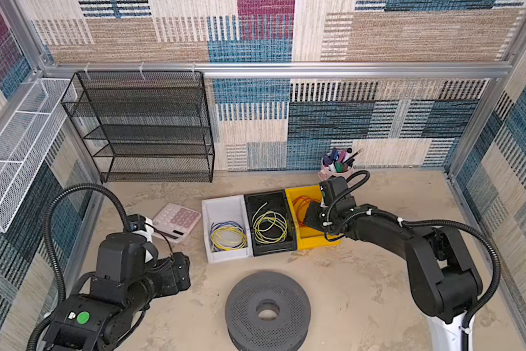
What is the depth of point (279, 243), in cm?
102.7
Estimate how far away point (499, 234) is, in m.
1.059
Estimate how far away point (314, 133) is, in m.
1.175
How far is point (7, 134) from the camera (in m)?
0.793
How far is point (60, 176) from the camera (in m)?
1.048
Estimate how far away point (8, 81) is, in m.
0.852
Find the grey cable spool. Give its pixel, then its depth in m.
(263, 341), 0.809 m
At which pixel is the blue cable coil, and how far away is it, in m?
(232, 236), 1.016 m
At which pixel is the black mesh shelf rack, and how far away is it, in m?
(151, 126), 1.125 m
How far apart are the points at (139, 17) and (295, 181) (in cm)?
63.2
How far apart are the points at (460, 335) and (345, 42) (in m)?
0.726
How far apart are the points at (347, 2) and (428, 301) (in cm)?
69.1
